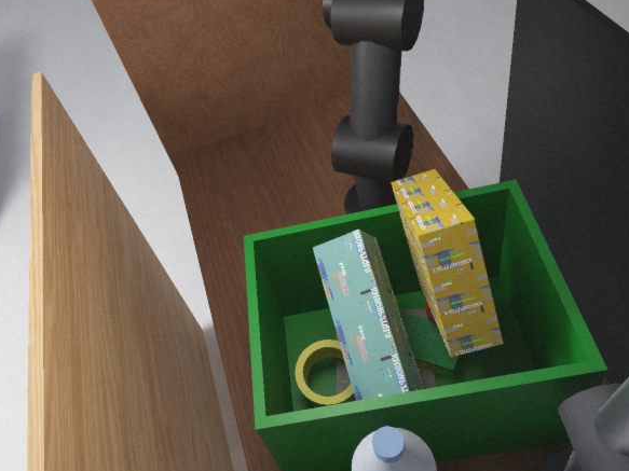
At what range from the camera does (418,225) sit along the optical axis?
687 mm

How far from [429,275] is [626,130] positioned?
2.354 ft

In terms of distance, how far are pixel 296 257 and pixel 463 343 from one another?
0.30 m

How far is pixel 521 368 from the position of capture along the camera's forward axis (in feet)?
3.01

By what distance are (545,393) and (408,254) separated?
31.1cm

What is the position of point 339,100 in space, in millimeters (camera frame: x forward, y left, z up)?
(1392, -57, 313)

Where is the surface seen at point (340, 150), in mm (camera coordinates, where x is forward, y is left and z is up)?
(1009, -43, 143)

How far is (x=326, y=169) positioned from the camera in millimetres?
1258

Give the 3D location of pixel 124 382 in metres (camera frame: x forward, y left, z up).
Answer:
(0.986, 0.320, -0.248)

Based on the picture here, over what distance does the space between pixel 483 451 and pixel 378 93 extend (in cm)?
54.8

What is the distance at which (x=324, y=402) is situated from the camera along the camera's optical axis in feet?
2.85

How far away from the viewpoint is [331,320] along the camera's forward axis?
1.02m

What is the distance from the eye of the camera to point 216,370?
1.83 metres

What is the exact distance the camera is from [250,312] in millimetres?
799

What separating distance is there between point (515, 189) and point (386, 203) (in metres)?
0.28

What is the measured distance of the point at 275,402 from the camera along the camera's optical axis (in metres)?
0.79

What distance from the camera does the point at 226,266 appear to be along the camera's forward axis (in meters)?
1.14
